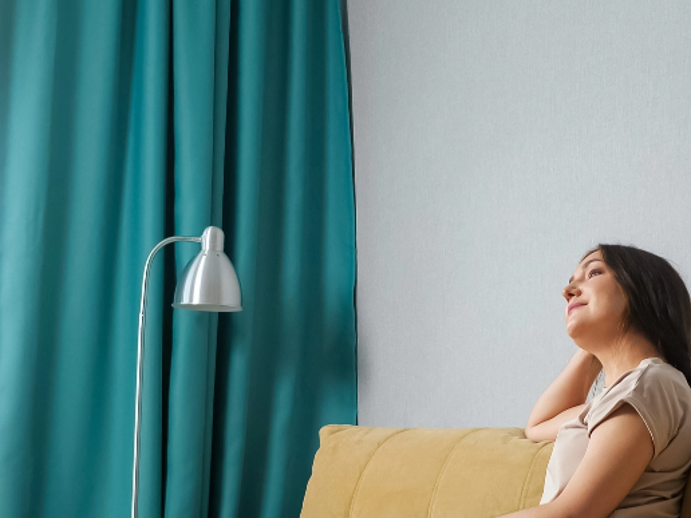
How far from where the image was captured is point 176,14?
12.1ft

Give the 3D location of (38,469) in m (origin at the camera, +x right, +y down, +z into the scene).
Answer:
(-0.76, 0.52, 3.48)

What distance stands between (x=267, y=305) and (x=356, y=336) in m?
0.27

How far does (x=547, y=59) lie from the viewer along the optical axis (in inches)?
128

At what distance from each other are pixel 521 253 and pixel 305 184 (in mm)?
805

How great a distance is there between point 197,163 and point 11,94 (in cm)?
50

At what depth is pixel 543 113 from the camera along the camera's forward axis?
3.26 meters

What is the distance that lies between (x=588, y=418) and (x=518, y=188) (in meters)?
1.19

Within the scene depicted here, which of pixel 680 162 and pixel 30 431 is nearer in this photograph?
pixel 680 162

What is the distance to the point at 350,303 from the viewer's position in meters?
3.86

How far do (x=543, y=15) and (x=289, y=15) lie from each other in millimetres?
891

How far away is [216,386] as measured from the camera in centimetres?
371

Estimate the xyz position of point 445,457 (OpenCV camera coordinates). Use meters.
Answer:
(0.18, 0.36, 2.57)

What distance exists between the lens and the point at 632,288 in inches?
93.1

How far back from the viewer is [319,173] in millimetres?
3912

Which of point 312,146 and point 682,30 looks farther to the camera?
point 312,146

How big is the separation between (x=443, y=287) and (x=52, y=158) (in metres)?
1.05

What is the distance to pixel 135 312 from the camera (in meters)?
3.59

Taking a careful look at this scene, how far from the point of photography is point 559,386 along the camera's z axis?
2.61m

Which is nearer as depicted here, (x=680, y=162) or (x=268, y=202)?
(x=680, y=162)

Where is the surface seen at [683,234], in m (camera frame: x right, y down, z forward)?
(0.69, -0.05, 2.85)
